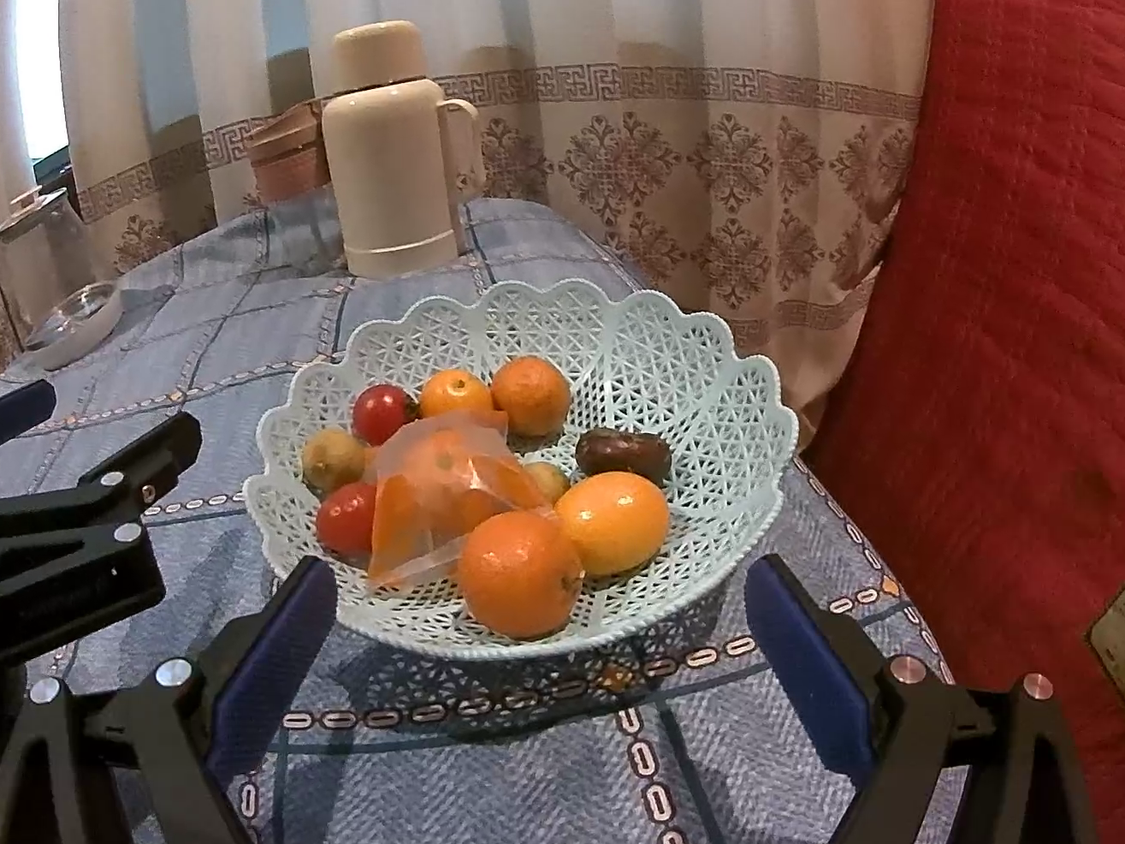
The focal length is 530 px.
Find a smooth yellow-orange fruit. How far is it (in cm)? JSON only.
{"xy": [615, 518], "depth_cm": 17.7}
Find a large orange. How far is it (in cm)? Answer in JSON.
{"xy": [520, 572], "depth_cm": 14.5}
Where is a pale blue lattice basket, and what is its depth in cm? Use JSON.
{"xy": [643, 367], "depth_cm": 26.7}
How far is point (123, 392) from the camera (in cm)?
34.7
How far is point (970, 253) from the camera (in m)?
0.639
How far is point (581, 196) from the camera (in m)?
0.670
